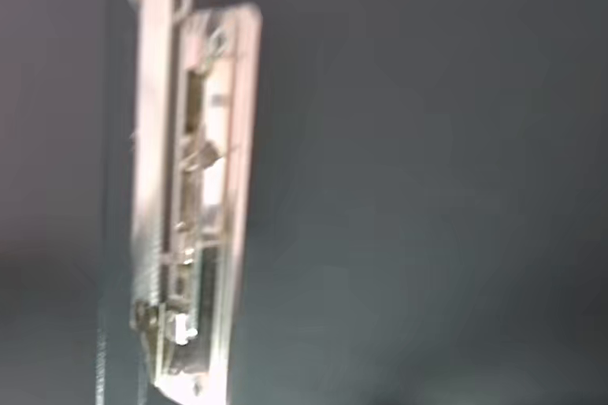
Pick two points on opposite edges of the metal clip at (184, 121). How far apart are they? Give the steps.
True span ≈ 2.7 cm
Edge pixels: (137, 122), (253, 120)
Apparent span = sqrt((253 - 137)^2 + (122 - 120)^2) = 116 px
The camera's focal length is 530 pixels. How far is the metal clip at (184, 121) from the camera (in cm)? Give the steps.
Depth = focal length * true span / apparent span = 530 * 2.7 / 116 = 12.3 cm
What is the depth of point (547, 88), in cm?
8.6
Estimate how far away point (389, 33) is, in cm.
10.0
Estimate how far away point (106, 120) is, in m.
0.155
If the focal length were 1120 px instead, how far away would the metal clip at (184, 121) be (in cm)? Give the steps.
Depth = focal length * true span / apparent span = 1120 * 2.7 / 116 = 26.1 cm
